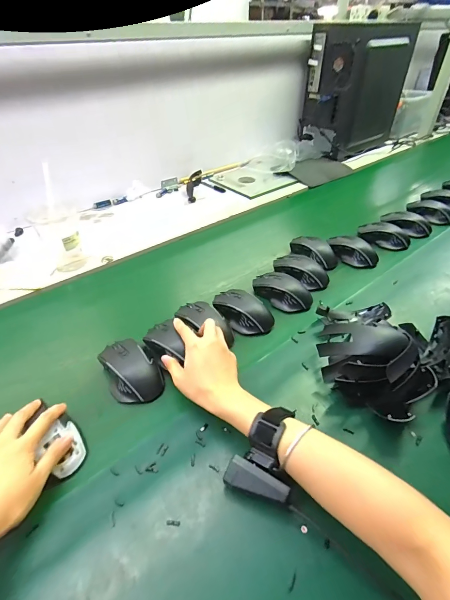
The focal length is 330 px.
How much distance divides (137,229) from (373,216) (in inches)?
24.81

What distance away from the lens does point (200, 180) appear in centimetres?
105.2

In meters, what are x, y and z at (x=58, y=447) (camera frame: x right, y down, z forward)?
(-0.191, 0.169, 0.380)

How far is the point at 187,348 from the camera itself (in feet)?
1.46

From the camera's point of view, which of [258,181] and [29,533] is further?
[258,181]

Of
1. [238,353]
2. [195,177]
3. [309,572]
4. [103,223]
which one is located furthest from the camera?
[195,177]

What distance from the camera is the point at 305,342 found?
532 mm

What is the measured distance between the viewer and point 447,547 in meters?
0.25

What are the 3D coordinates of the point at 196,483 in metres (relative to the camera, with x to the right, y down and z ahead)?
(-0.032, 0.208, 0.375)

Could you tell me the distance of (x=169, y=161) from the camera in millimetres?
998

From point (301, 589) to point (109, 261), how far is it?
2.080ft

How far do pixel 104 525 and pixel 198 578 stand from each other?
0.11 m

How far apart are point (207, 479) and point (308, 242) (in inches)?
20.79

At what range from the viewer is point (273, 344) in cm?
54.1

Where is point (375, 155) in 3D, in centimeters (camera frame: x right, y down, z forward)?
(56.5, -54.3, 124.3)

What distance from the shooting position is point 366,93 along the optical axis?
41.43 inches

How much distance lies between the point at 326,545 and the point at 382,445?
151 millimetres

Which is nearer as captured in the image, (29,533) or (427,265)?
(29,533)

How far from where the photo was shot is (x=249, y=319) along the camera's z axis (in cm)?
55.8

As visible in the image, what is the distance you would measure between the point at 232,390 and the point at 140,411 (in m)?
0.14

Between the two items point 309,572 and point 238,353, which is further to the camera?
point 238,353

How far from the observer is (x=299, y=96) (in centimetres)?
113.3

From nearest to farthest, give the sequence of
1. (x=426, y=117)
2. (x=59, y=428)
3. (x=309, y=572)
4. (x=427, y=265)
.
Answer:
(x=309, y=572), (x=59, y=428), (x=427, y=265), (x=426, y=117)
